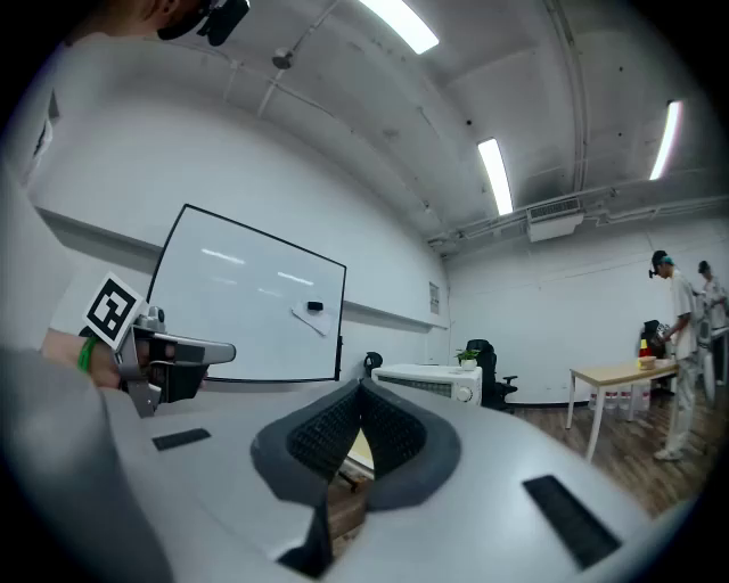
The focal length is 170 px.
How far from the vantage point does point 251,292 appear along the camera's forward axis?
33.61 inches

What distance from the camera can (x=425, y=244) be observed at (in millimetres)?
2934

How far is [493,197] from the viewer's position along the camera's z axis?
6.567 ft

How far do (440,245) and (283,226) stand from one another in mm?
2799

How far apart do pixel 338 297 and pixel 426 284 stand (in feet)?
6.04

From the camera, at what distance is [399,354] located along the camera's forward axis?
2.13 m

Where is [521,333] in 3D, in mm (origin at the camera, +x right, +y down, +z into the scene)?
(2562, 654, 2201)

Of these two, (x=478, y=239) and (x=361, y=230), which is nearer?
(x=361, y=230)

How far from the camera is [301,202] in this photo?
132.5 centimetres

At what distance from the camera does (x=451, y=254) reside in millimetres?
3361

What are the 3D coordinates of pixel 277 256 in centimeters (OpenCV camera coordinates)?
(-54.0, -22.6, 98.8)

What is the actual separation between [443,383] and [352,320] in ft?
4.14

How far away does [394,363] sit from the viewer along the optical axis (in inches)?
80.22

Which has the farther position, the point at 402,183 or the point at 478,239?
the point at 478,239

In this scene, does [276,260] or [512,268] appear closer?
[276,260]

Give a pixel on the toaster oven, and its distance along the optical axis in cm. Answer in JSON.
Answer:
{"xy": [427, 380], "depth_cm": 54.5}

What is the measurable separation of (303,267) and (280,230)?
37.3 centimetres

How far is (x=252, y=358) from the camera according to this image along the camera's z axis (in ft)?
2.64
